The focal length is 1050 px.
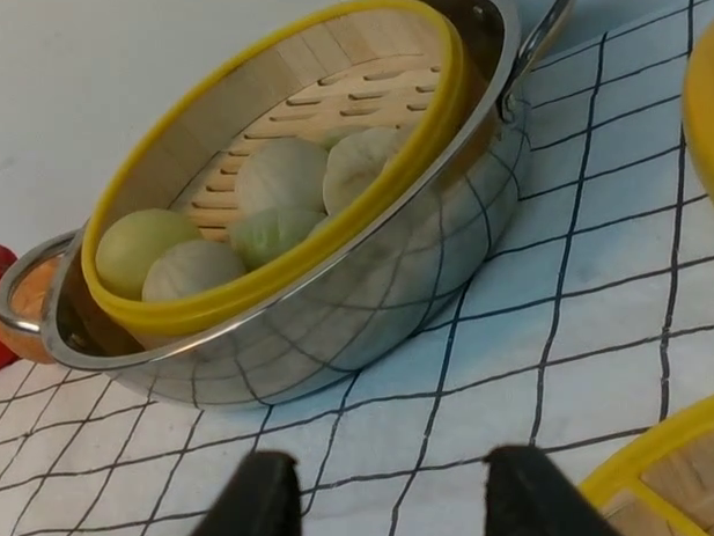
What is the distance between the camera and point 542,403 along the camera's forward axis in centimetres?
38.8

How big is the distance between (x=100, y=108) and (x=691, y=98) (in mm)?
417

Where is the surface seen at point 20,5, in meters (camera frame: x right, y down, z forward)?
(-0.212, -0.166, 0.660)

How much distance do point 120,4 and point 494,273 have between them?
1.043 ft

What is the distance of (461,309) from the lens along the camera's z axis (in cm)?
46.4

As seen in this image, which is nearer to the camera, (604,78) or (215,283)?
(215,283)

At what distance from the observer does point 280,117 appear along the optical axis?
0.618 meters

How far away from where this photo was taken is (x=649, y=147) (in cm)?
47.6

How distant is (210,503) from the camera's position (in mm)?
464

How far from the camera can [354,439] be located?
435mm

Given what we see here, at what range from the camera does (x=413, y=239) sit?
16.83 inches

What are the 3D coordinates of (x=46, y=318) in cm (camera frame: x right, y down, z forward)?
(-15.4, 2.5, 52.3)

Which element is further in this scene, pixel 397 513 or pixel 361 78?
pixel 361 78

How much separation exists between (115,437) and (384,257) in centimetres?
21.2

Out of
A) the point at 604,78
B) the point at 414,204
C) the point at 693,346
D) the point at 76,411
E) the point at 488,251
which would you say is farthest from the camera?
the point at 76,411

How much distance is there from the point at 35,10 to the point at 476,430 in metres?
0.426

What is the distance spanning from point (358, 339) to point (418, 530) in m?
0.097

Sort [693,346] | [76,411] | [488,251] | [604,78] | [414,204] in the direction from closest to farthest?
[693,346], [414,204], [488,251], [604,78], [76,411]

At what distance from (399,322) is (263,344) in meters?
0.061

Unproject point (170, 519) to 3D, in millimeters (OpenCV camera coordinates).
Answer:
(-83, 112, 470)

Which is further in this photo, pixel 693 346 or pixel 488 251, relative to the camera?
pixel 488 251

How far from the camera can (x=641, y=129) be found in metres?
0.492

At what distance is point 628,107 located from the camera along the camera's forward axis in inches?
20.14
